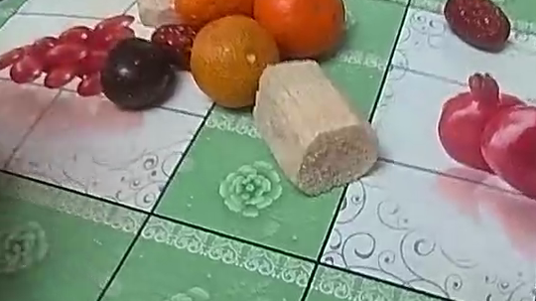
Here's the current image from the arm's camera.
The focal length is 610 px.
the beige chunk at pixel <306, 119> end-to-end length	4 cm
the beige chunk at pixel <306, 119>_width	3 cm
the beige chunk at pixel <306, 119> depth from viewpoint	18 cm
